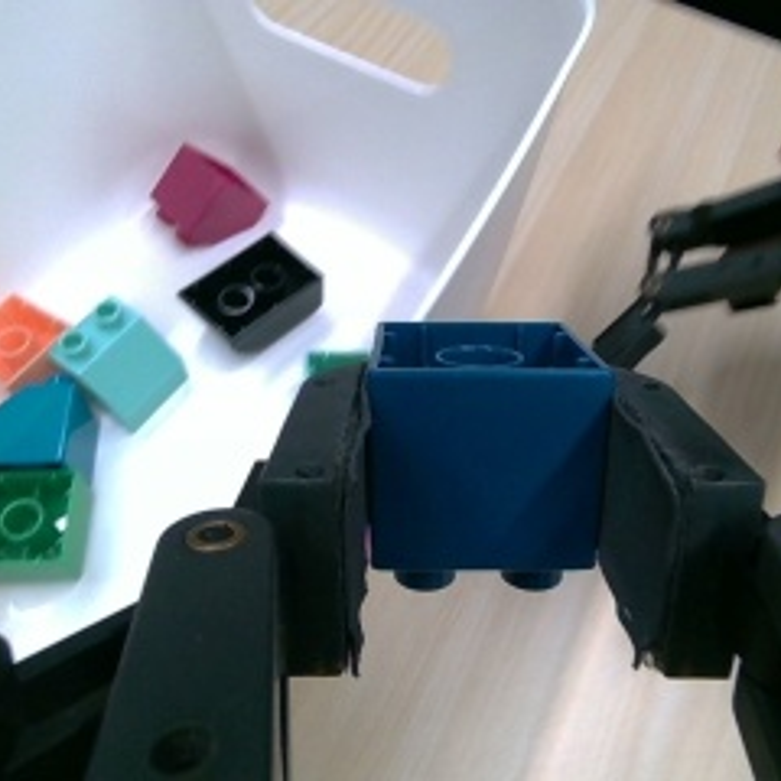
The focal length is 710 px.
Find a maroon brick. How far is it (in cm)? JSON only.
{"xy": [209, 193], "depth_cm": 29.5}
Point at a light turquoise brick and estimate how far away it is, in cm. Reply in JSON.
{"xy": [122, 353], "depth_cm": 25.3}
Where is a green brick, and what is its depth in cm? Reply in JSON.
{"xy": [1, 522], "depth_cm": 22.2}
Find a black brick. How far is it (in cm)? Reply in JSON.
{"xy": [255, 291], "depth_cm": 27.8}
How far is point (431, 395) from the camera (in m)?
0.093
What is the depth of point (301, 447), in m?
0.080
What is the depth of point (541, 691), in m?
0.244
